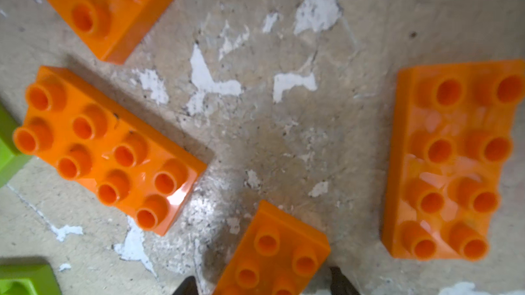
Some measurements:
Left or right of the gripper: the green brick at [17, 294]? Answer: Left.
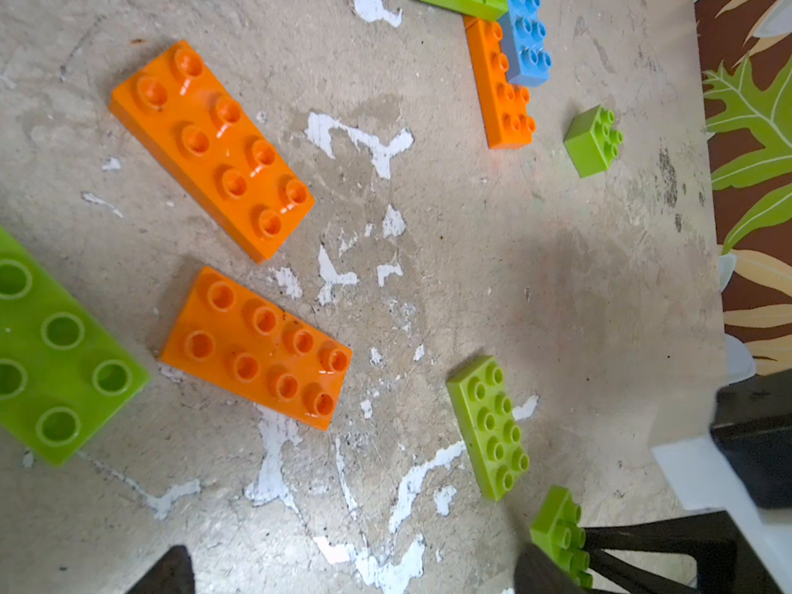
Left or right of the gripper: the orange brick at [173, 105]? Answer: Left.
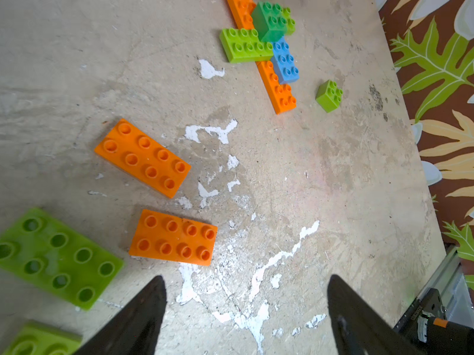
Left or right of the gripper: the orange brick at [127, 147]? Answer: Left.
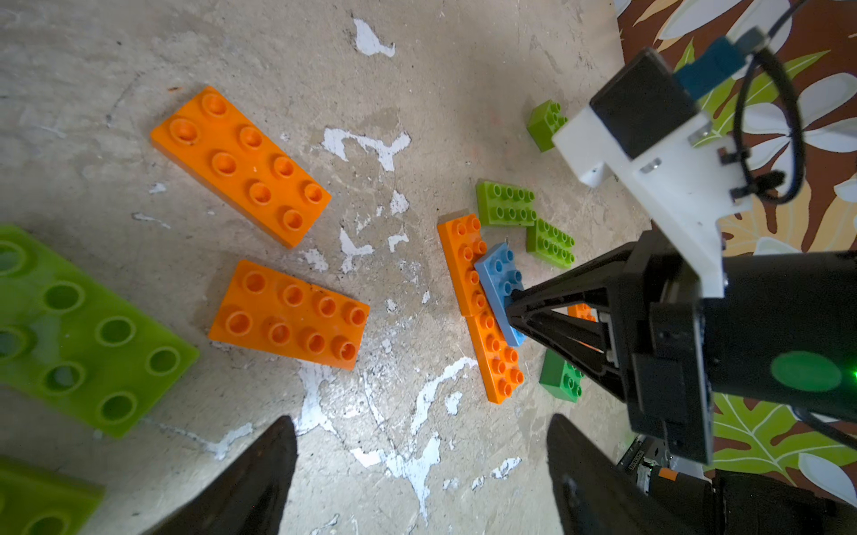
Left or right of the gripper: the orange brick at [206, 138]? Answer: Left.
